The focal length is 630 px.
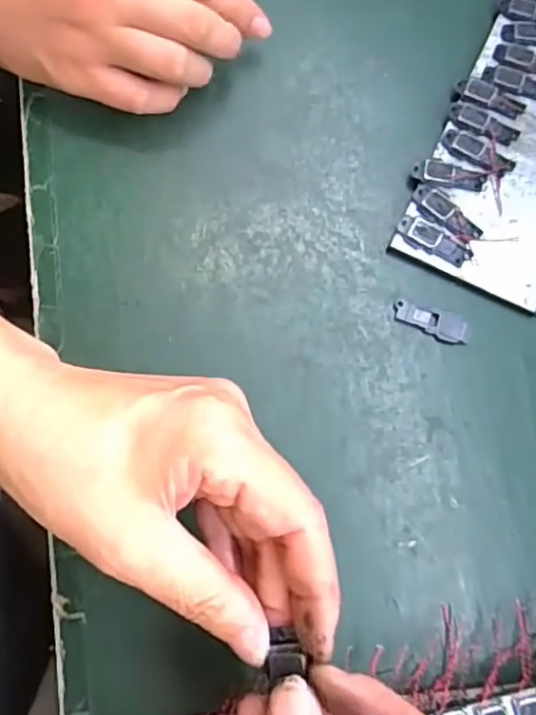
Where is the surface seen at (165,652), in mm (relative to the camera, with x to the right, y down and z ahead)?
(-45, 126, 294)

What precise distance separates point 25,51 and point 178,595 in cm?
26.3

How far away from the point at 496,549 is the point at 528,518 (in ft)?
0.069

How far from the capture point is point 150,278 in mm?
323

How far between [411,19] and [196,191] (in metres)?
0.174

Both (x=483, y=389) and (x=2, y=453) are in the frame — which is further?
(x=483, y=389)

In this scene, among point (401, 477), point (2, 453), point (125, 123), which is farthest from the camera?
point (125, 123)

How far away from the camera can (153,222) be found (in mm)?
332

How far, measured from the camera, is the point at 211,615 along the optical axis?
0.218 metres

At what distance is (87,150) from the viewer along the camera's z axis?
1.108 ft

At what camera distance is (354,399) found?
1.045 ft

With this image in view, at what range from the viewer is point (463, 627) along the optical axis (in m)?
0.302

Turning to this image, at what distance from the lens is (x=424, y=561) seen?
307 mm

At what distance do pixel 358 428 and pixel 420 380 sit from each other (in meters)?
0.040

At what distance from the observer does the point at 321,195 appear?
336 mm

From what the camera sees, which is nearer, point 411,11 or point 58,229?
point 58,229

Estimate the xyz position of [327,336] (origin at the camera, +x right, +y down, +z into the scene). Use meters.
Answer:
(0.030, -0.012, 0.324)

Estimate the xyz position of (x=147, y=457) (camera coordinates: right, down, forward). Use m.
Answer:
(-0.038, 0.031, 0.206)

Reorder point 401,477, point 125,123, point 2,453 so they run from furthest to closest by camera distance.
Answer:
1. point 125,123
2. point 401,477
3. point 2,453

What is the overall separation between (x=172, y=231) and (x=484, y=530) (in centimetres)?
21.1

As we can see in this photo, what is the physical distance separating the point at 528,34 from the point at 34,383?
33.3 cm

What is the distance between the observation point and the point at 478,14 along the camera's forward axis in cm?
35.8
